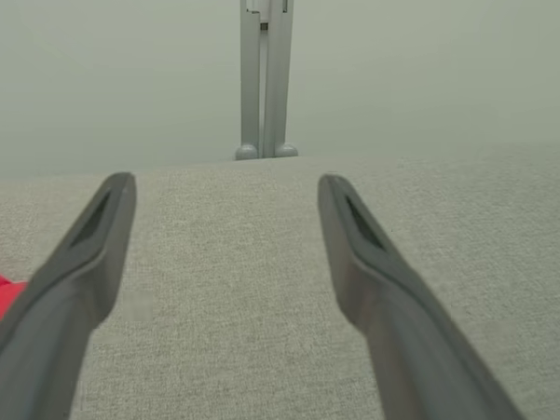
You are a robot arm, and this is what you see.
Q1. Camera-to-spot at pixel column 28, row 231 range? [mm] A rough figure will do.
A1. Roughly 339 millimeters

Q2. From where this photo was taken, how far away is the spot at pixel column 181, row 366? [mm] A rough figure will do.
A2. Roughly 248 millimeters

Q3. From the camera, how far is the spot at pixel column 114, row 20? [mm] A rough figure will do.
A3. Roughly 629 millimeters

Q4. Give me the difference in range between the spot at pixel column 508, row 105 and the spot at pixel column 242, row 40, the first being farther. [mm] A rough figure will do.
A4. Roughly 188 millimeters

Q5. I'd like the distance from the camera to the spot at pixel column 116, row 82. [mm] A rough figure will do.
A5. Roughly 677 millimeters

Q6. How far does the camera sit from the spot at pixel column 40, row 338? [mm] A rough figure will do.
A6. Roughly 64 millimeters

Q7. Work out how far the spot at pixel column 40, row 338 is from the spot at pixel column 181, row 366. [mm] A rough figure will do.
A7. Roughly 196 millimeters

